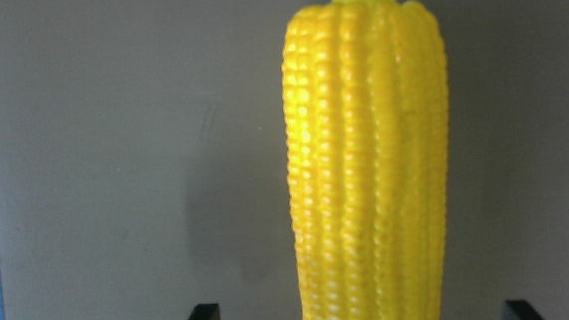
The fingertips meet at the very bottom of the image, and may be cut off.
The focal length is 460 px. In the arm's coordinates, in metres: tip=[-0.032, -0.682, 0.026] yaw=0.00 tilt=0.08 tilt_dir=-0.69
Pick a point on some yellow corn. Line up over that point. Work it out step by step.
Yellow corn: pixel (364, 66)
Where the gripper would land: (357, 312)
Gap right in the picture ≈ -0.002 m
Gap up in the picture ≈ 0.084 m
Picture right, in the arm's axes = (cos(yaw), sin(yaw)) = (cos(0.00), sin(0.00)) = (1.000, 0.000)
Picture up, in the arm's axes = (-sin(yaw), cos(yaw)) = (0.000, 1.000)
Move = gap right × picture right + gap up × picture up = -0.002 × (1.000, 0.000) + 0.084 × (0.000, 1.000) = (-0.002, 0.084) m
New position = tip + move = (-0.032, -0.682) + (-0.002, 0.084) = (-0.034, -0.598) m
Distance to move = √((-0.002)² + 0.084²) = 0.084 m
Lined up to begin with (within 0.02 m)? 0.084 ≥ 0.02, so no
